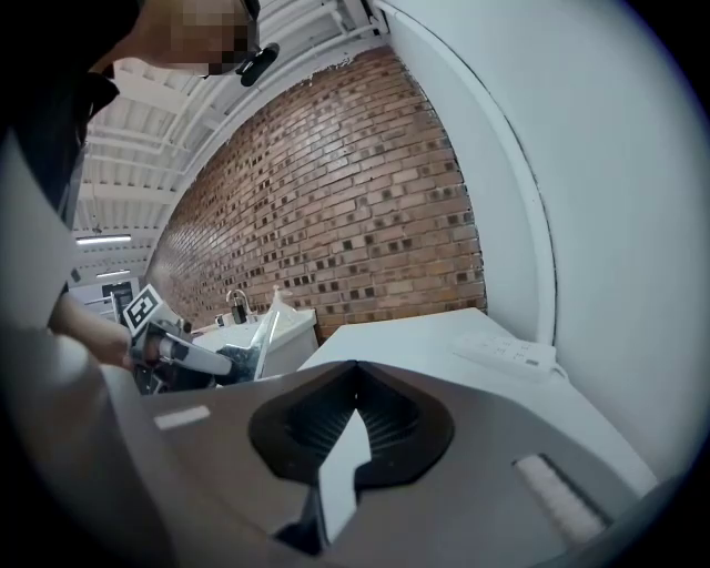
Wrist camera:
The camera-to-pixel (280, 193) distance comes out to 35.0 in.
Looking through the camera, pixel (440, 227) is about 25.3 in away.
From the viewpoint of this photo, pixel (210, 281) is 50.9 in away.
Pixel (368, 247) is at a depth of 29.7 in.
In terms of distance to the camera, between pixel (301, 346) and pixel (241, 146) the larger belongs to pixel (241, 146).
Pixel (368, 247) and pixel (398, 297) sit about 10.3 in from each other.
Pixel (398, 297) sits 29.1 in from the camera.
